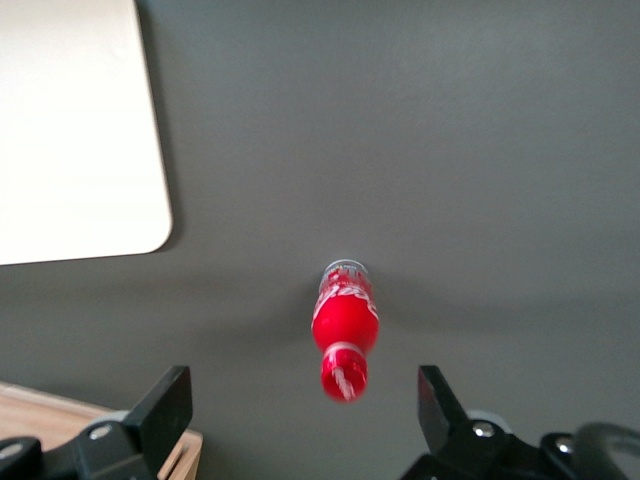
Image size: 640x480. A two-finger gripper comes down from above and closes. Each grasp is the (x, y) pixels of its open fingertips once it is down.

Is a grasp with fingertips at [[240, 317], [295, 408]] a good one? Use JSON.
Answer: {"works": false, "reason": "misses"}

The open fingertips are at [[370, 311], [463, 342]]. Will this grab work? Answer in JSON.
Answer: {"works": false, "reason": "misses"}

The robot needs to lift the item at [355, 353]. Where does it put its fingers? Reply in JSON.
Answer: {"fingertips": [[290, 355], [396, 347]]}

